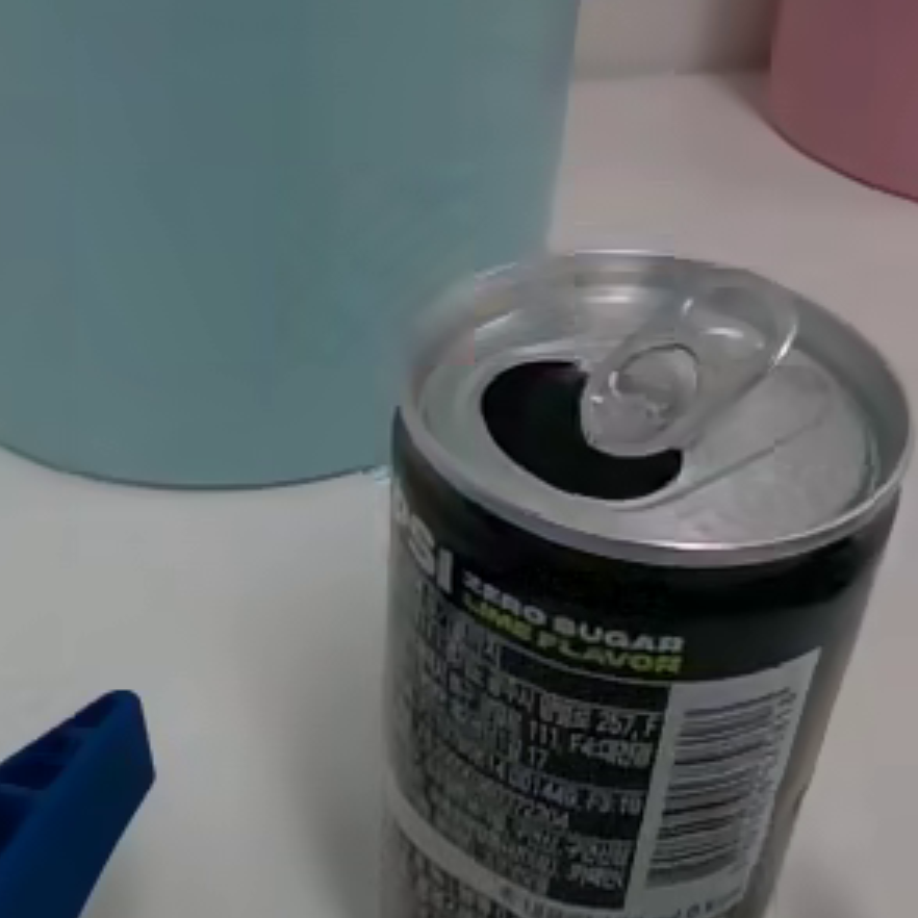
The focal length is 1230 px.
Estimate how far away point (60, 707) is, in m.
0.209
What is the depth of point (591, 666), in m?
0.112
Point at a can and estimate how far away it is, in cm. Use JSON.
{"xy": [632, 576], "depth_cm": 10.7}
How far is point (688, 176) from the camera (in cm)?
42.5
